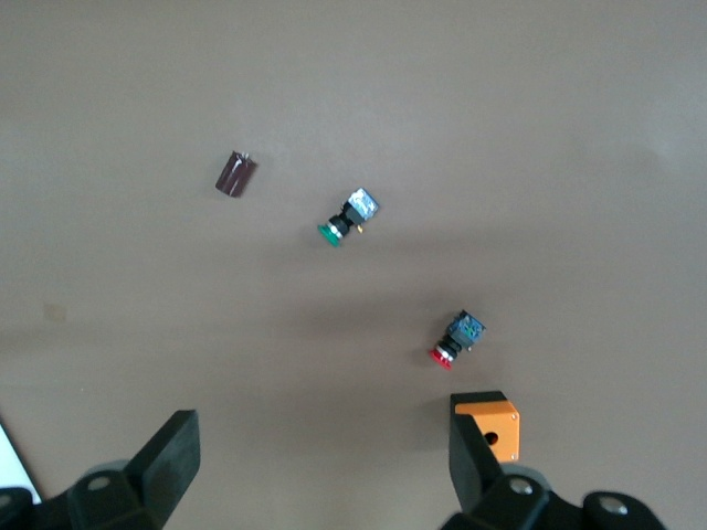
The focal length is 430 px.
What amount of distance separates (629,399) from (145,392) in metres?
0.704

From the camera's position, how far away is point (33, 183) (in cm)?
54.9

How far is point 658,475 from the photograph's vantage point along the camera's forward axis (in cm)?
64.9

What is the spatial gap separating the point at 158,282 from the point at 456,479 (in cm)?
53.1

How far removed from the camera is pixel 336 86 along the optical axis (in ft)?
1.749

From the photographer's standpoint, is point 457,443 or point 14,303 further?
point 14,303

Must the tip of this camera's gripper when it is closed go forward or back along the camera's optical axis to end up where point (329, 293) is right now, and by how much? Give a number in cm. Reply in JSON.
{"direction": "forward", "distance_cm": 42.1}

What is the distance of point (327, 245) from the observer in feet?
1.876

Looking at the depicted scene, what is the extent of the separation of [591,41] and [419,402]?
1.731 feet

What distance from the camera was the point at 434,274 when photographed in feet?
1.910

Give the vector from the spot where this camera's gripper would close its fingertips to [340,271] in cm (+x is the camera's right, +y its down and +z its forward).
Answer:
(-1.0, -5.4, 41.5)

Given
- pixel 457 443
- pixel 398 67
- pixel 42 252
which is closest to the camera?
pixel 457 443

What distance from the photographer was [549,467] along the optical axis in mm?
643

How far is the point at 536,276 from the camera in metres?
0.586

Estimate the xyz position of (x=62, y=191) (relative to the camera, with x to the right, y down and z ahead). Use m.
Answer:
(-0.383, -0.098, 0.552)

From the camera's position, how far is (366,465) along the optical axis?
2.088 feet

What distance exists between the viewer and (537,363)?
2.003 ft

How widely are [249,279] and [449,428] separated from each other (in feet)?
1.187

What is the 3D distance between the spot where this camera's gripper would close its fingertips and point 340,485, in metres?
0.550

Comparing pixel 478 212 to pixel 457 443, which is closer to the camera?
pixel 457 443

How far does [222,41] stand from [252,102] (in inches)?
3.11

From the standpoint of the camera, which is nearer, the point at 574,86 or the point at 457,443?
the point at 457,443

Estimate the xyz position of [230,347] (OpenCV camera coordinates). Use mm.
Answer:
(-176, 113, 597)

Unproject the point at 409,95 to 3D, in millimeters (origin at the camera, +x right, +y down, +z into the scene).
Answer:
(67, -216, 537)

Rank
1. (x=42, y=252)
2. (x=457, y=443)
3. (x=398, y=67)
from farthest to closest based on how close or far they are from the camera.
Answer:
(x=42, y=252)
(x=398, y=67)
(x=457, y=443)

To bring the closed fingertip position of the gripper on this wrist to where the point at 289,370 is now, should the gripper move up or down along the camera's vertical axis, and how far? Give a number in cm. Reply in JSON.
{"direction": "down", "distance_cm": 8.7}

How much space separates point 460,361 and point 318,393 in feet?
0.679
